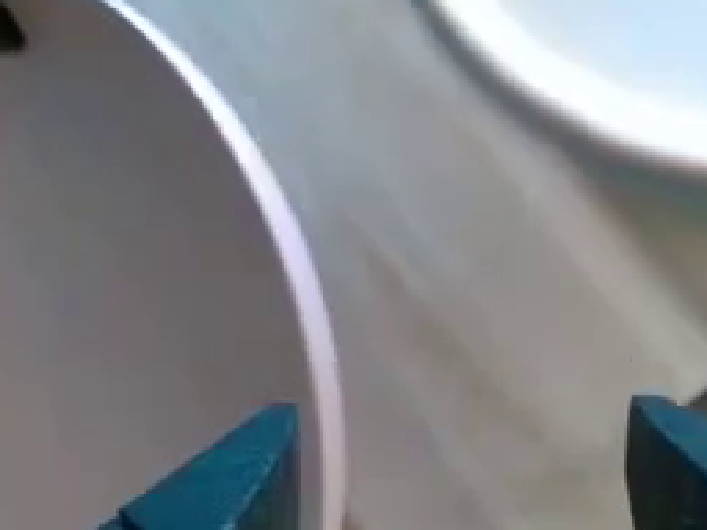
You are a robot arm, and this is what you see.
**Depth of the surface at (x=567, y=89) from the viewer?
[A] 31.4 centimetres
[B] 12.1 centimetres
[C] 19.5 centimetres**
C

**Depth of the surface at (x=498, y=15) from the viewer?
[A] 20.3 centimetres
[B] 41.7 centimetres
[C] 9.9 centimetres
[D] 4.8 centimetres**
A

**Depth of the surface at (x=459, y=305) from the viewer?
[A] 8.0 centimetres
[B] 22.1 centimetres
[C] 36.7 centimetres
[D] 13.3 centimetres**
C

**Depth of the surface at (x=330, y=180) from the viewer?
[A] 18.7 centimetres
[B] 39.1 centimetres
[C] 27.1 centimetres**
B

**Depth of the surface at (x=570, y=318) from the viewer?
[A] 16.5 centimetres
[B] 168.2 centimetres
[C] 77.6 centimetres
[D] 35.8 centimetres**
D

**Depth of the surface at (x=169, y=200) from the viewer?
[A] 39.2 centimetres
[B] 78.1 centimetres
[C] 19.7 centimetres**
C

